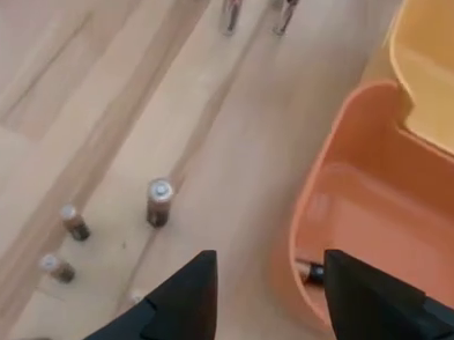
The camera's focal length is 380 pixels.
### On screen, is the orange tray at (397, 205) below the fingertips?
No.

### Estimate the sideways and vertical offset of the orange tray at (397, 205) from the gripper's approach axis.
10.7 centimeters to the right, 4.1 centimeters down.

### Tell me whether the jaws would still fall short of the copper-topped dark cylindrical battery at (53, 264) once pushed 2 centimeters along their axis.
Yes.

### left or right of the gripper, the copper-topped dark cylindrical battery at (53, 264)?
Left.

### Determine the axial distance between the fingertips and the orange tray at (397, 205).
15.5 centimeters.

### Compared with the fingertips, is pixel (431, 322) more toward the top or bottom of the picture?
Bottom.

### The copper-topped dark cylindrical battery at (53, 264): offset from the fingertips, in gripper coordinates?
9.4 centimeters to the left, 3.2 centimeters down, 5.6 centimeters forward.

